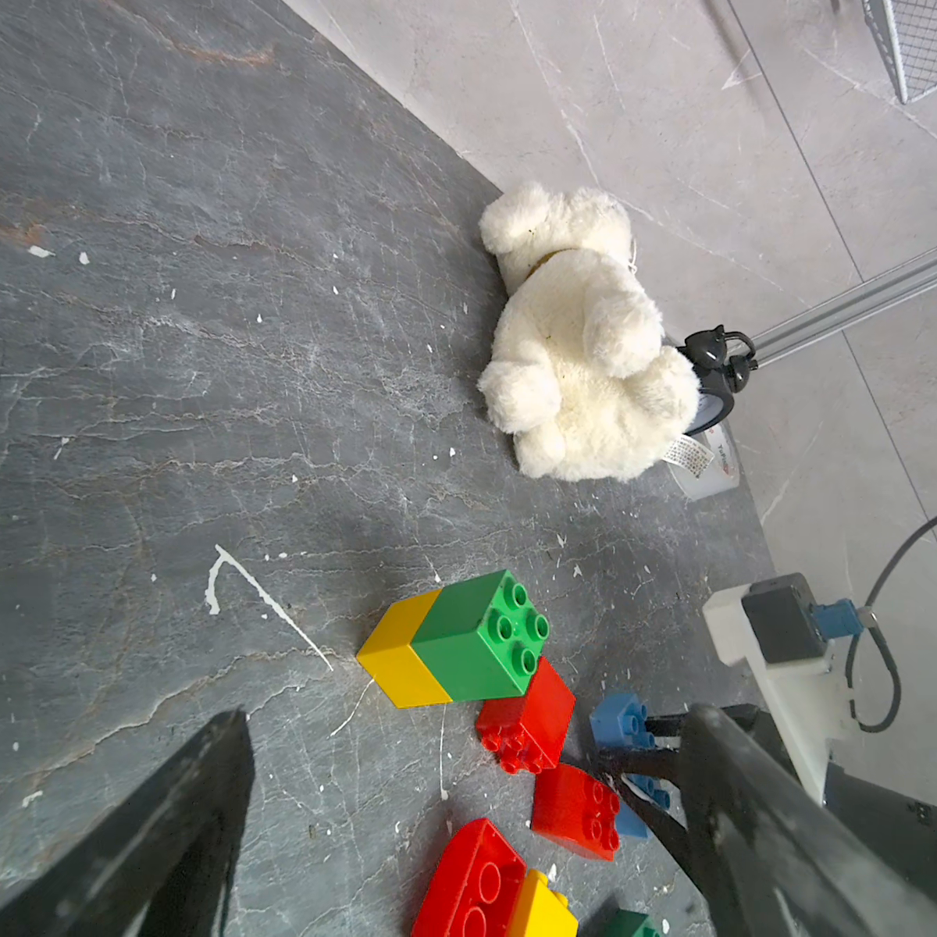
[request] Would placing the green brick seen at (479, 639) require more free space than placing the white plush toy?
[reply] No
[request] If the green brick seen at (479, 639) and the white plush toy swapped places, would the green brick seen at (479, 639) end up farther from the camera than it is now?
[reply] Yes
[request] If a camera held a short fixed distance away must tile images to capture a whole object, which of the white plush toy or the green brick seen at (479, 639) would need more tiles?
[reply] The white plush toy
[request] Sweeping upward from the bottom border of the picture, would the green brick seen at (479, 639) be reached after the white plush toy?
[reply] No
